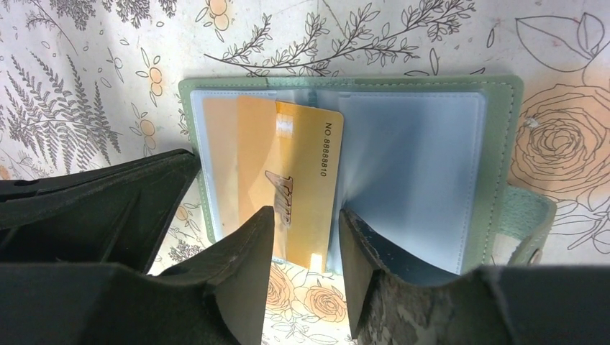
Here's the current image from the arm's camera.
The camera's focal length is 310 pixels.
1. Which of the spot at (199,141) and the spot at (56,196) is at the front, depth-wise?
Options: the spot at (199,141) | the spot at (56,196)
the spot at (56,196)
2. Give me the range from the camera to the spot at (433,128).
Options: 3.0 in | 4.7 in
4.7 in
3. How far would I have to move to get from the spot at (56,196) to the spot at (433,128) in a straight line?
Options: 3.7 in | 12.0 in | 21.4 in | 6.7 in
6.7 in
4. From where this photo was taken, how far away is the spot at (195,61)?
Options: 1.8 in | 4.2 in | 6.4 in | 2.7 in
6.4 in
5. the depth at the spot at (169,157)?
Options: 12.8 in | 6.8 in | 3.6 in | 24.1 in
6.8 in
